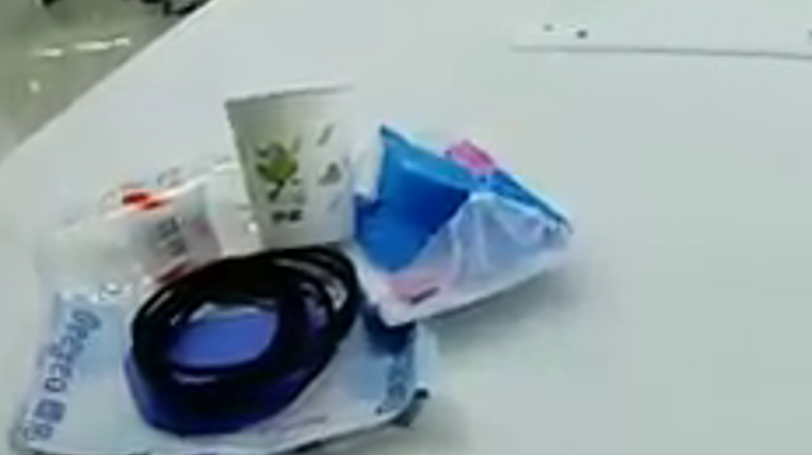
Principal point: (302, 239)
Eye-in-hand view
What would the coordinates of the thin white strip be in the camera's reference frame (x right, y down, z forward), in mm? (293, -139, 509)
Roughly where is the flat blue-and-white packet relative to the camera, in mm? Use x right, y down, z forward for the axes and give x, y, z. (-96, 88, 359)
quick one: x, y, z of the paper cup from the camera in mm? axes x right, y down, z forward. (-5, -32, 369)
